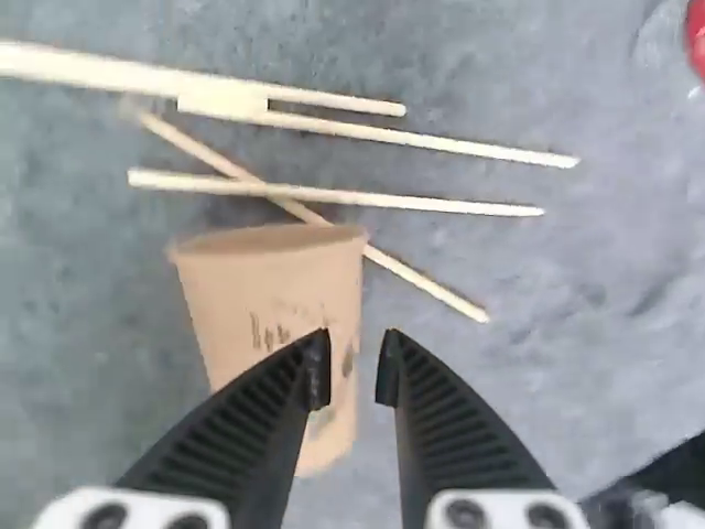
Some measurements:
Q: From the camera, how far is the desk at pixel column 572, row 331? Roughly is fine.
A: Somewhere near 0.27 metres.
Q: Guess how far the spot at pixel column 500, row 440 is from the lens. Roughly is fine.
A: Roughly 0.09 metres.
Q: Depth-wise, which is further back, the spot at pixel column 499, row 173 or the spot at pixel column 138, row 506?
A: The spot at pixel column 499, row 173 is deeper.
Q: Compared with the spot at pixel column 285, row 86, is the spot at pixel column 603, row 50 farther from the camera? (yes/no)
A: Yes
Q: From the camera's point of view, is the chopsticks at pixel column 329, row 197 more than 0.5 metres away? (yes/no)
A: No
Q: Would you say the spot at pixel column 332, row 151 sits under 0.4 metres away from the camera? (yes/no)
A: Yes
